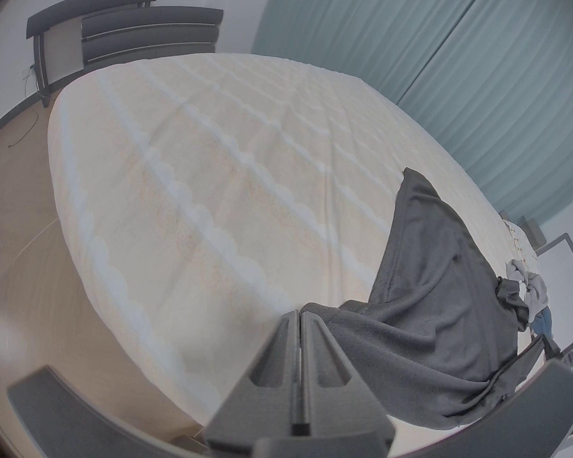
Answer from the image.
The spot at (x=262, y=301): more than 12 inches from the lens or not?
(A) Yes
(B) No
(B) No
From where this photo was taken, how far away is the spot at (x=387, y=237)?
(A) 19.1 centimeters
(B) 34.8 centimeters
(A) 19.1 centimeters
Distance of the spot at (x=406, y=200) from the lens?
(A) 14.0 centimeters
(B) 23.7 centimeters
(B) 23.7 centimeters
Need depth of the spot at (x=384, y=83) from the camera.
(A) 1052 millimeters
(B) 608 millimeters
(A) 1052 millimeters
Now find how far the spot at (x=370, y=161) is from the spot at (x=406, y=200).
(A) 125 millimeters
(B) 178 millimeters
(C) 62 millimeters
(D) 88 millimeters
(D) 88 millimeters
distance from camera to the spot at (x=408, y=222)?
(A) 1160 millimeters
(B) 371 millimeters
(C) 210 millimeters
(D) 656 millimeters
(C) 210 millimeters
